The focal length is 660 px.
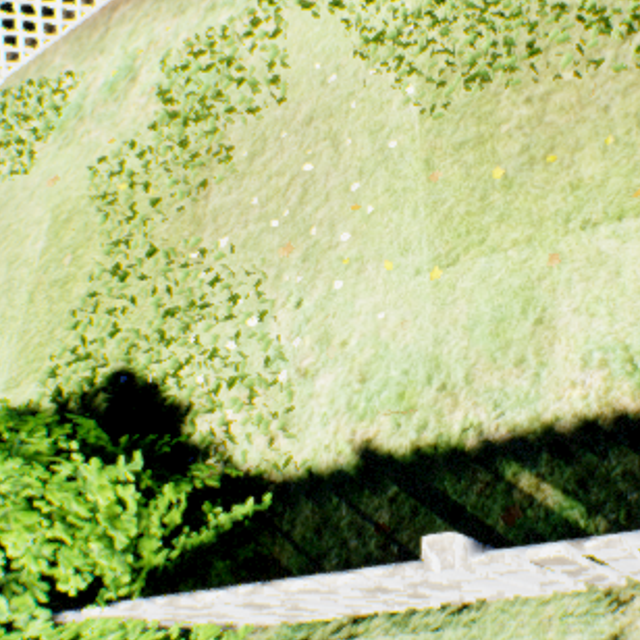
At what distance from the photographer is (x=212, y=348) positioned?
5093mm

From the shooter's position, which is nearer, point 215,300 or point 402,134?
point 402,134

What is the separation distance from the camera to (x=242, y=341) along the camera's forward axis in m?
5.08

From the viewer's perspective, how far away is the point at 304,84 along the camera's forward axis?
6.00 meters

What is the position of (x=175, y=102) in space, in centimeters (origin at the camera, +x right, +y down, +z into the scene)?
(-136, -216, 688)

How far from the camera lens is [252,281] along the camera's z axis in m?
5.29

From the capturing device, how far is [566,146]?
4.21 meters

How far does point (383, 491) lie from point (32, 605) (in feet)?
5.96

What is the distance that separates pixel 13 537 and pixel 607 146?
12.4ft

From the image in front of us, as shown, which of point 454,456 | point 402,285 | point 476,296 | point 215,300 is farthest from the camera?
point 215,300

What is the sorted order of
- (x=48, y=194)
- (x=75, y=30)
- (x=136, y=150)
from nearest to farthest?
(x=136, y=150) → (x=48, y=194) → (x=75, y=30)

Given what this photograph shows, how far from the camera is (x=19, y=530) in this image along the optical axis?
9.20 ft

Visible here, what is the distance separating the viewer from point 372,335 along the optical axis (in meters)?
4.45

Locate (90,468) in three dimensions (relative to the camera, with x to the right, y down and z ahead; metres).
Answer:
(-0.96, 0.64, 3.16)

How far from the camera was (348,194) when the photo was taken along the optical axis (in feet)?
16.8

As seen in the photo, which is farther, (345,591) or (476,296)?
(476,296)

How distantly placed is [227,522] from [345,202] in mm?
2528

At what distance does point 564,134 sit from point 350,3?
2.79m

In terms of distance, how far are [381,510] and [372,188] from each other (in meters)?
2.38

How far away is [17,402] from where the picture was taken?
20.3 feet

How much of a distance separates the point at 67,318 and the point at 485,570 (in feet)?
16.2

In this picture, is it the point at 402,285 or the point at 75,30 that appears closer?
the point at 402,285

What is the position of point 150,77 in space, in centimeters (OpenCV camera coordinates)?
(-172, -259, 742)
